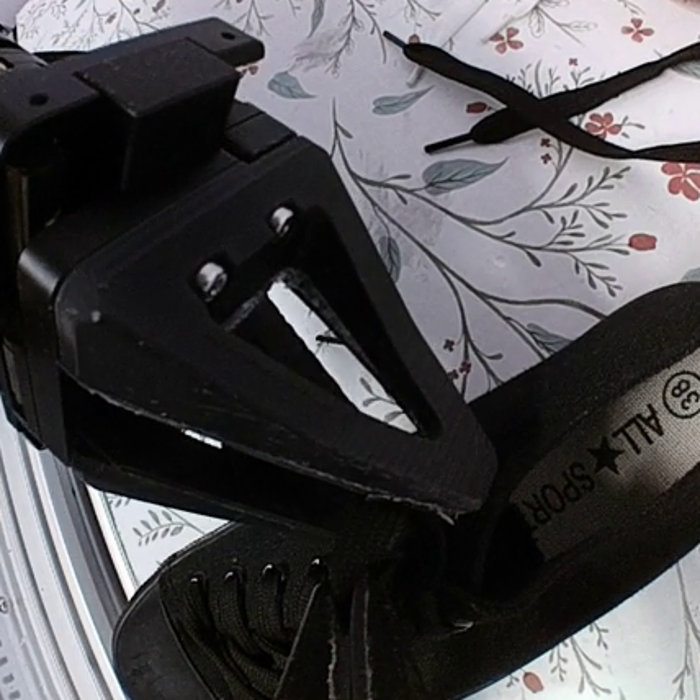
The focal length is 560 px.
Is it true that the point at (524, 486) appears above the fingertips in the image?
Yes.
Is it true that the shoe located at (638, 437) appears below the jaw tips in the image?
No.
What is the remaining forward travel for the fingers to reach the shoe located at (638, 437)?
1.9 in.
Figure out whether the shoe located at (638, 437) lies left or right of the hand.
Right.
